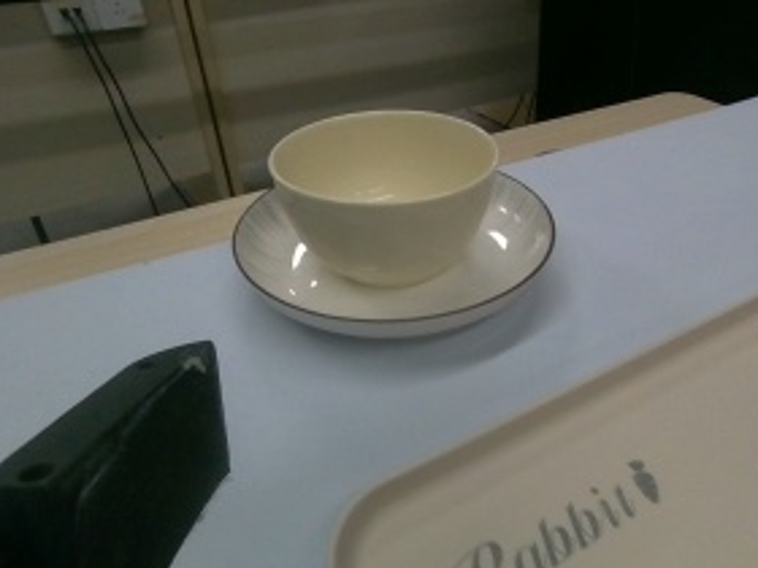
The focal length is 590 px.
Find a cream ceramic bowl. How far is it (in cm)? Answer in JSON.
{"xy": [383, 171], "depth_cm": 36.7}
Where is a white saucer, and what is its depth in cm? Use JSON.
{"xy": [494, 263], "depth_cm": 34.5}
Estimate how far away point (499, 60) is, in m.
1.663
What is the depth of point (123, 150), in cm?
128.3
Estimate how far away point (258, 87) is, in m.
1.392
